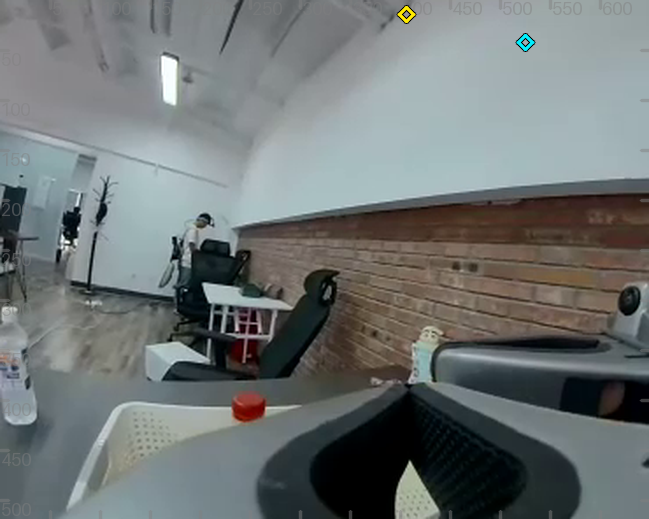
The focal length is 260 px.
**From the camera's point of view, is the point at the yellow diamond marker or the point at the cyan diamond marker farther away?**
The point at the yellow diamond marker

